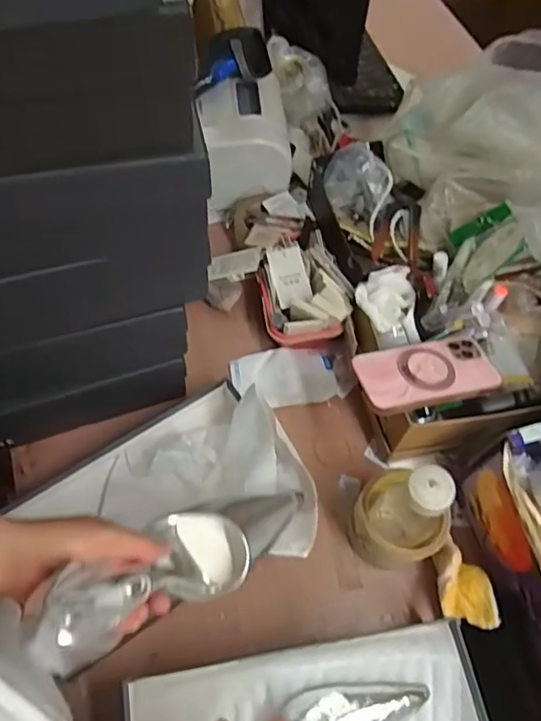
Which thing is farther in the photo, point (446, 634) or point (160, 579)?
point (446, 634)

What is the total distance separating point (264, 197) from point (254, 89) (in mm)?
149

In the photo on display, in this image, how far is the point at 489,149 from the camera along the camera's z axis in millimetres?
688

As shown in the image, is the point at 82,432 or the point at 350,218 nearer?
the point at 82,432

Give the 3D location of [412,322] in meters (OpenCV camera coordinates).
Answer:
(0.161, -0.044, 0.652)

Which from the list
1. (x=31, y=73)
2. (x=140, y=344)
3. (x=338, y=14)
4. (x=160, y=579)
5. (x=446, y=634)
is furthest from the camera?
(x=338, y=14)

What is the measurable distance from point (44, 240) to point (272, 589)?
412 millimetres

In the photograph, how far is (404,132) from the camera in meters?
0.76

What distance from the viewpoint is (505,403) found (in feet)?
2.03

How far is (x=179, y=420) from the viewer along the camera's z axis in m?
0.68

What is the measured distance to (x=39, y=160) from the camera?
1.149 feet

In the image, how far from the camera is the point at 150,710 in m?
0.48

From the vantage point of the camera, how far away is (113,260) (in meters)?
0.45

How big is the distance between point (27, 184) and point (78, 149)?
1.62 inches

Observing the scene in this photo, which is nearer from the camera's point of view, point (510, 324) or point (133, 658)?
point (133, 658)

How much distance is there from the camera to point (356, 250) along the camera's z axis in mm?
706

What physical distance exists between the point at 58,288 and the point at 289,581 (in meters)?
0.38

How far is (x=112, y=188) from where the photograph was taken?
0.39 meters

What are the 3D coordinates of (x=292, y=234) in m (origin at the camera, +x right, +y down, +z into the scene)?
(0.030, -0.173, 0.775)

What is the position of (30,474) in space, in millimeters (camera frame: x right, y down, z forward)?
(-279, 132, 648)

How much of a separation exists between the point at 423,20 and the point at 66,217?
1.61 m

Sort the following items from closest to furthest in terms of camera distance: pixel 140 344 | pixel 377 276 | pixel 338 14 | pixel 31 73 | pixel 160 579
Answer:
pixel 31 73 → pixel 160 579 → pixel 140 344 → pixel 377 276 → pixel 338 14

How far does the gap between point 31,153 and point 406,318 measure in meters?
0.43
